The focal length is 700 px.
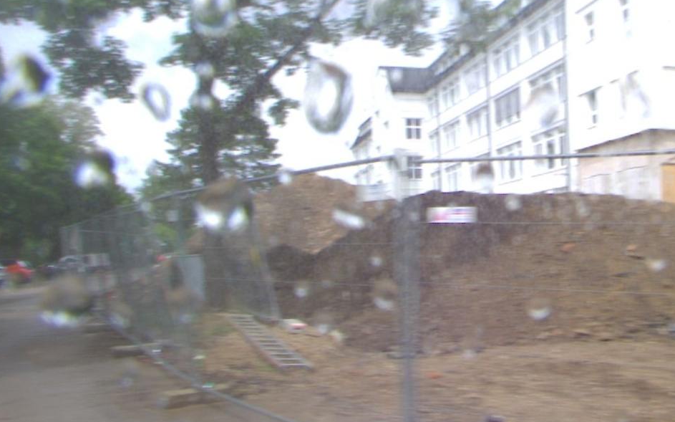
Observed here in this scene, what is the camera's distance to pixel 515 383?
21.9 feet

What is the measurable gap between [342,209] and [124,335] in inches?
581

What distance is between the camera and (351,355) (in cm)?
965

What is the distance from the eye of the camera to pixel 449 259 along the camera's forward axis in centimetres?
1209

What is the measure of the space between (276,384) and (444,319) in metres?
3.77

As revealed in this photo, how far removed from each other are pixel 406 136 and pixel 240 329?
6507 centimetres

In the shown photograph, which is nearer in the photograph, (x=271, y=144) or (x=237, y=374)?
(x=237, y=374)

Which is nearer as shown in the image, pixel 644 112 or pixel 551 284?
pixel 551 284

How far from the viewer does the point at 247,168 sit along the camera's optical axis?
235ft

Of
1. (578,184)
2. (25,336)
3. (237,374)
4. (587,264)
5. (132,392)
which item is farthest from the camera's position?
(578,184)

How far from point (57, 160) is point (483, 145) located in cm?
3324

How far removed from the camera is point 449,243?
12525mm

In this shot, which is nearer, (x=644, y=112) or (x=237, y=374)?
(x=237, y=374)

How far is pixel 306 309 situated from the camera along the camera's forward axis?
13.6m

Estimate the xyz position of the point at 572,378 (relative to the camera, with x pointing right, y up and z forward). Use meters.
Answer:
(2.53, -1.73, 7.18)

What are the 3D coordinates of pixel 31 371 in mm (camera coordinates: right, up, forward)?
(-3697, -1923, 9302)

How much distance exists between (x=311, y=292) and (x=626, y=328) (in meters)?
6.74

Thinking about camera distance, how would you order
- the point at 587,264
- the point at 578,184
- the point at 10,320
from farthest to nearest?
the point at 578,184, the point at 10,320, the point at 587,264

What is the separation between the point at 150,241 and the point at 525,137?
146 ft

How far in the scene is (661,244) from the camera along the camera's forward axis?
11111 mm

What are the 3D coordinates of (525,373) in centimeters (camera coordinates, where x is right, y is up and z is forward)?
(210, -174, 757)

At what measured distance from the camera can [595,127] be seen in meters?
34.4

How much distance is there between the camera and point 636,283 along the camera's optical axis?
1025cm
